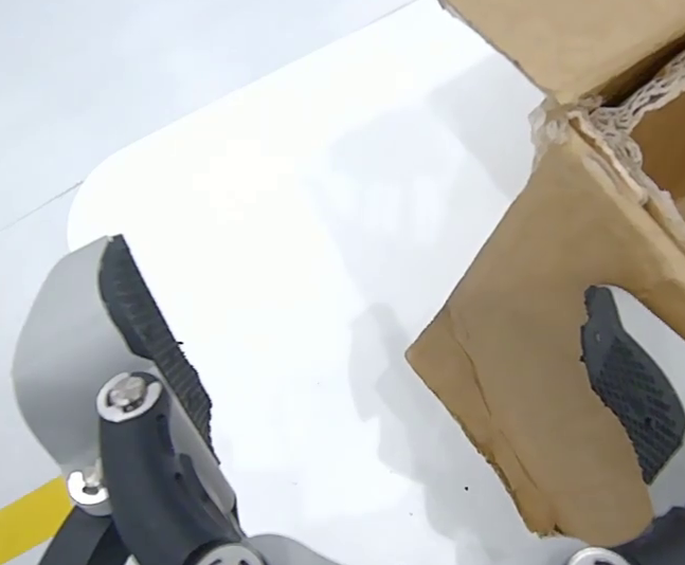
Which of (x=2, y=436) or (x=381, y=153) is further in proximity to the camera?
(x=2, y=436)

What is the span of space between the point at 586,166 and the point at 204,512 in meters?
0.096

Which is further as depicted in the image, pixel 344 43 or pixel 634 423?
pixel 344 43

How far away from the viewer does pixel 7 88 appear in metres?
1.365

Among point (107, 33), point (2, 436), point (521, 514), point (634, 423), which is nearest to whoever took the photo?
point (634, 423)

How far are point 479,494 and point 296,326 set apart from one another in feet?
0.406

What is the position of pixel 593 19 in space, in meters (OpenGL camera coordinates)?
(0.058, 0.062, -0.108)

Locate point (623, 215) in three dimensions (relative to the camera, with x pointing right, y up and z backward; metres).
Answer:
(0.058, 0.014, -0.098)

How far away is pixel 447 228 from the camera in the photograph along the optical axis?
0.274 metres

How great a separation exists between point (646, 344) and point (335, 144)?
242mm

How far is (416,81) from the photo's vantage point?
0.304 metres

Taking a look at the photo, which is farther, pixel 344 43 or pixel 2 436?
pixel 2 436

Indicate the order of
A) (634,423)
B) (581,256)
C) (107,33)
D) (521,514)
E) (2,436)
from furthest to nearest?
(107,33) → (2,436) → (521,514) → (581,256) → (634,423)

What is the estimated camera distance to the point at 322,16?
1.175 meters

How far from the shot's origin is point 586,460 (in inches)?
6.09

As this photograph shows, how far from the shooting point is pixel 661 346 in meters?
0.091

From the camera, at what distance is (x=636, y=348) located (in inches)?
3.64

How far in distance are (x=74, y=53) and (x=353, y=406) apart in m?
1.443

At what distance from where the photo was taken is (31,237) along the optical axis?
47.08 inches

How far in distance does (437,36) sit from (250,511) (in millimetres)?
293

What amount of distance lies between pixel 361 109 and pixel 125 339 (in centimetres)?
24.9

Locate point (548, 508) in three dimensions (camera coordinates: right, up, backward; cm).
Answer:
(8.2, -9.1, -19.8)

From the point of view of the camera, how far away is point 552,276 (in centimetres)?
12.7
